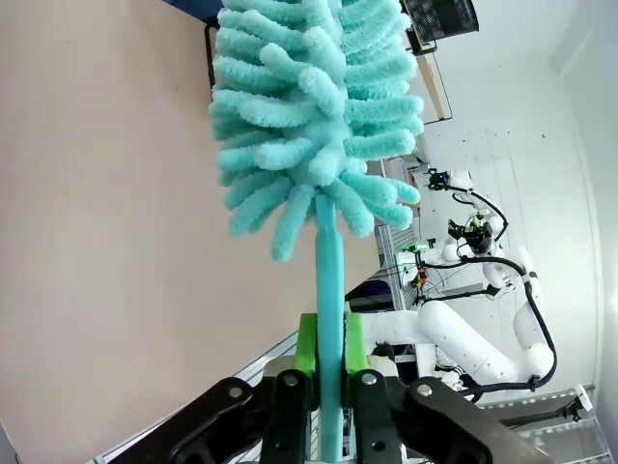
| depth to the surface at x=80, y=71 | 31.4 centimetres. |
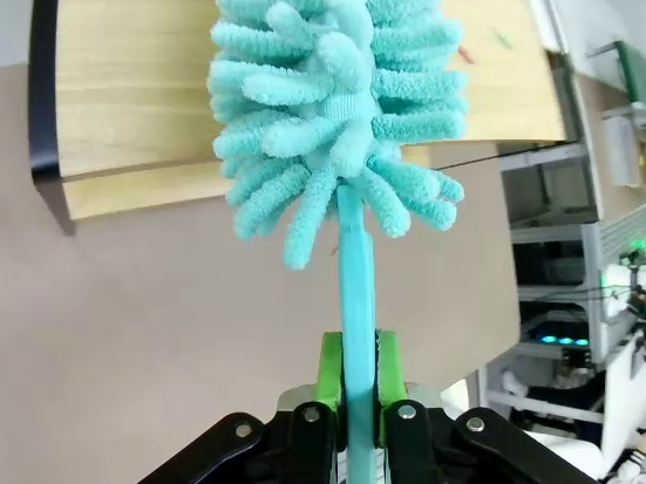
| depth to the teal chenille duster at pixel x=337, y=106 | 10.4 centimetres. |
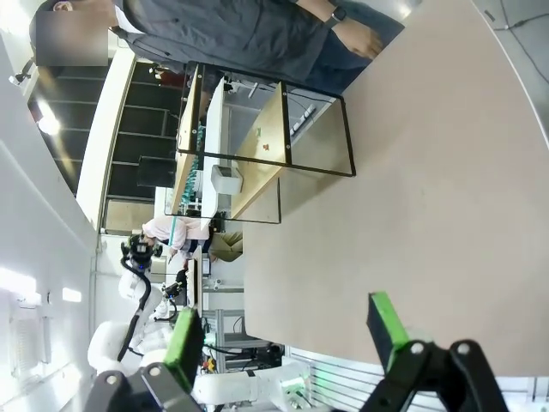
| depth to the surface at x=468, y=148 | 35.6 centimetres. |
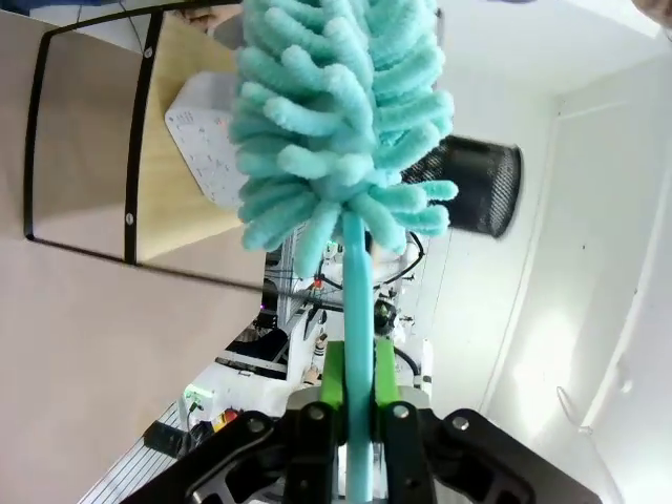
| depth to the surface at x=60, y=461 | 35.3 centimetres. |
